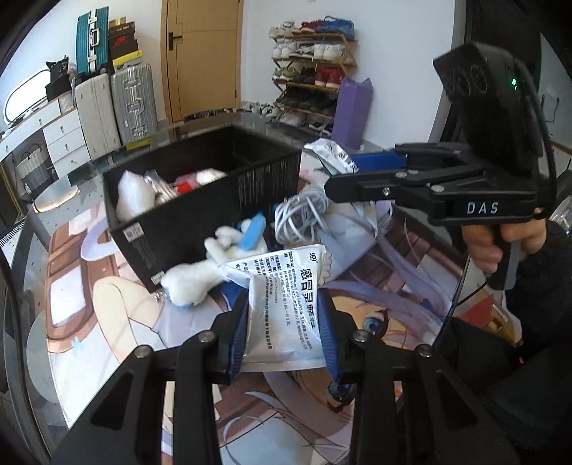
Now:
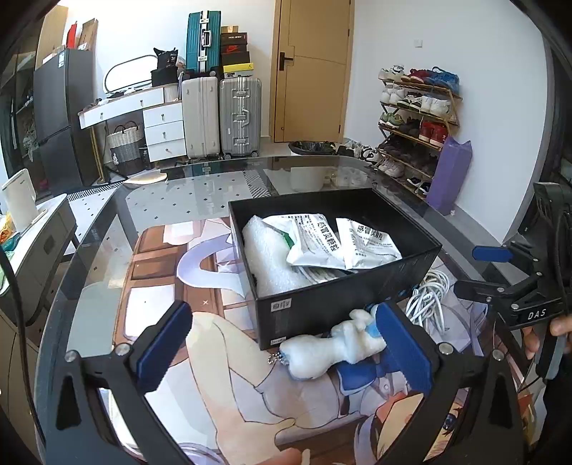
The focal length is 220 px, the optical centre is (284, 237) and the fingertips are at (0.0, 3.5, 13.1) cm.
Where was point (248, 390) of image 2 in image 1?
[147, 333]
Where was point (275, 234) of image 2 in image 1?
[142, 181]
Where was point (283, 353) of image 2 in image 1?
[164, 288]
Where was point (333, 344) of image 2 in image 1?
[205, 266]
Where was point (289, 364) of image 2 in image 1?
[169, 296]
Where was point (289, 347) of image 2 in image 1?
[166, 279]
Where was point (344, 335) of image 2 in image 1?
[210, 253]
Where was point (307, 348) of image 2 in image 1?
[179, 274]
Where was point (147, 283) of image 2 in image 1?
[61, 274]
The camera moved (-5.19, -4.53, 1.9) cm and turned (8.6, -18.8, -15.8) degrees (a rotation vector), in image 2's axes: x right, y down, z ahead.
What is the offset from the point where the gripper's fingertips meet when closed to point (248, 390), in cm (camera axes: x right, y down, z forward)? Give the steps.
In image 1: (147, 333)
Lens distortion: too large to triangulate
Depth by eye ≈ 13.6 cm
Right of the camera ≈ -2.7 cm
Down from the camera ≈ 11.6 cm
From the fingertips = (right, down, depth) - fingertips = (-2.7, 11.6, 13.6) - (0.0, 3.5, 13.1) = (-2.7, 8.1, 0.5) cm
Between the fingers? no
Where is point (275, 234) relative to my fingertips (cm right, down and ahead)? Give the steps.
In image 1: (142, 181)
Lens distortion: too large to triangulate
Depth by eye ≈ 18.6 cm
Right of the camera = (x - centre x) × depth / focal length = (275 - 284) × 18.6 / 220 = -0.8 cm
Down from the camera = (y - centre y) × depth / focal length = (234 - 237) × 18.6 / 220 = -0.3 cm
From the fingertips = (right, down, depth) - fingertips = (-0.8, -0.3, 18.6) - (0.0, 3.5, 13.1) = (-0.8, -3.8, 5.5) cm
Between the fingers? no
